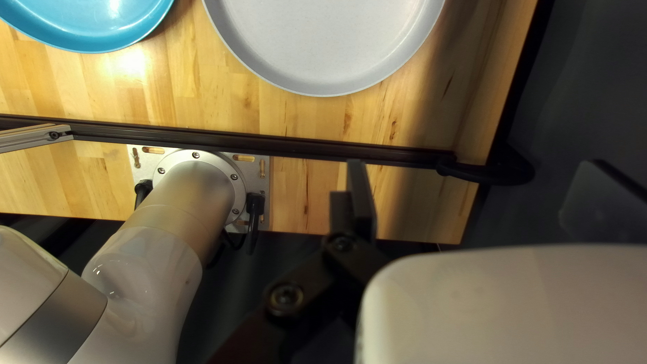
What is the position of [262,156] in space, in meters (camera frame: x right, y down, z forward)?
(-0.076, -0.030, 0.470)

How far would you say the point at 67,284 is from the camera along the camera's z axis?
236 millimetres

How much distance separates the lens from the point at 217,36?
40.3 cm

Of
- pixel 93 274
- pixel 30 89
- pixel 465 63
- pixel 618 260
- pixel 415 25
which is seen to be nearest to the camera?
pixel 618 260

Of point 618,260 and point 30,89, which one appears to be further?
point 30,89

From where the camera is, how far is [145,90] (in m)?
0.435

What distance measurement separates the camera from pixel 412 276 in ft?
0.243

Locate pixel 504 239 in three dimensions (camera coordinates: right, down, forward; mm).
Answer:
(262, 85, 509)

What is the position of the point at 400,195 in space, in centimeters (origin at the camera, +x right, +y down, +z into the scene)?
(11.0, 2.2, 49.2)

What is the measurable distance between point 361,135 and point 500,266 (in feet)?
1.271

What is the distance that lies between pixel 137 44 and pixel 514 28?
42.1 cm

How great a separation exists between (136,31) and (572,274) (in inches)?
17.27

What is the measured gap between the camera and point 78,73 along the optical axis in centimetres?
42.8

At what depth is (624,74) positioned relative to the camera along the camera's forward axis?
1.132ft

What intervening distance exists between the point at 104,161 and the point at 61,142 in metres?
0.057

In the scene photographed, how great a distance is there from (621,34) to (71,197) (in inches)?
27.27

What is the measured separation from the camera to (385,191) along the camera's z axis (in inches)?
19.30

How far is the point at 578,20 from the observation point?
0.397 meters

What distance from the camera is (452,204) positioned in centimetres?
49.6

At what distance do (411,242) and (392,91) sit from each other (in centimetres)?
24.8

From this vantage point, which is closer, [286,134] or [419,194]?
[286,134]

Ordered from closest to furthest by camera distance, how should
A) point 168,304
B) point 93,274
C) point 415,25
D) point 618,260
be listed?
point 618,260
point 93,274
point 168,304
point 415,25
